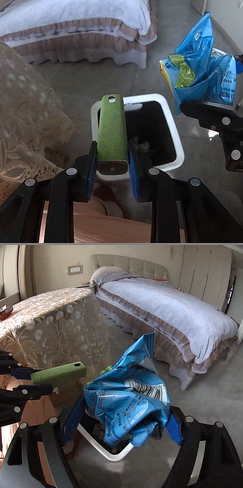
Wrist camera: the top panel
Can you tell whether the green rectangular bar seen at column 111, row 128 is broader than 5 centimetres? No.
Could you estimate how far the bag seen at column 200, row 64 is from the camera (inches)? Approximately 3.7 inches.
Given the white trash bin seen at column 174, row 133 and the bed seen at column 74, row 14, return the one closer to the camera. The white trash bin.
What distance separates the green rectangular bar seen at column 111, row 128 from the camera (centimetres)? Approximately 11.5 centimetres.
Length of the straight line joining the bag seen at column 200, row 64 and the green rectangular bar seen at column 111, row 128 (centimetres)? Approximately 9.6 centimetres.
